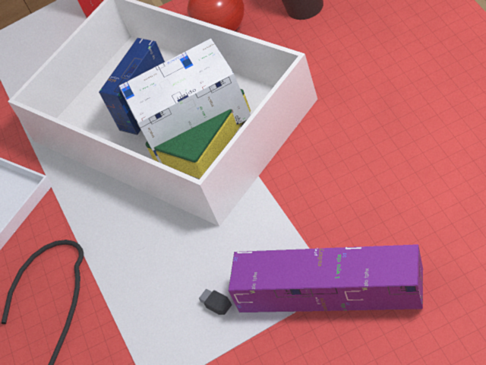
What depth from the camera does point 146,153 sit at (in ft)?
3.698

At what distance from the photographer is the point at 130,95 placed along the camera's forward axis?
1077mm

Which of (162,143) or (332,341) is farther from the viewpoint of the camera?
(162,143)

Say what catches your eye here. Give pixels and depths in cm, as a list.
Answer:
- box [184,93]: 105.3 cm

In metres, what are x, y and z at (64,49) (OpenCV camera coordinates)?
(-0.220, -0.163, 1.175)

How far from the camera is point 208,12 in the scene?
1.175 meters

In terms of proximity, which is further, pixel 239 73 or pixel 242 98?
pixel 239 73

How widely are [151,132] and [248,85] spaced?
0.155 metres

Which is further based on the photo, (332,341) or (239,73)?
(239,73)

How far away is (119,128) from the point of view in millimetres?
1157

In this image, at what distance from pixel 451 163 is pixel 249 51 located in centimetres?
27.2

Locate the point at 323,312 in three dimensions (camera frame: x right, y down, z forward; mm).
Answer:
(79, 128, 940)

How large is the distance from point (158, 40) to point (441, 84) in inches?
14.63

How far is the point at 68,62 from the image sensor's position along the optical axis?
3.897ft

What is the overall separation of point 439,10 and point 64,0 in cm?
53.4

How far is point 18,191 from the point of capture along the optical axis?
114.2cm

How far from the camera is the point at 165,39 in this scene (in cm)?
121.3

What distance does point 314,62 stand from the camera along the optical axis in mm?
1154
